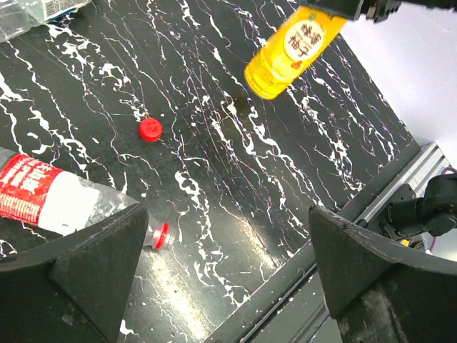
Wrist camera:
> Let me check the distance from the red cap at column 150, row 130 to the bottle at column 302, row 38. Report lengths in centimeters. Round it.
24 cm
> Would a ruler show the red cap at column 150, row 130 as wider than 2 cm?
Yes
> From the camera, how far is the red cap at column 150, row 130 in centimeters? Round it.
39 cm
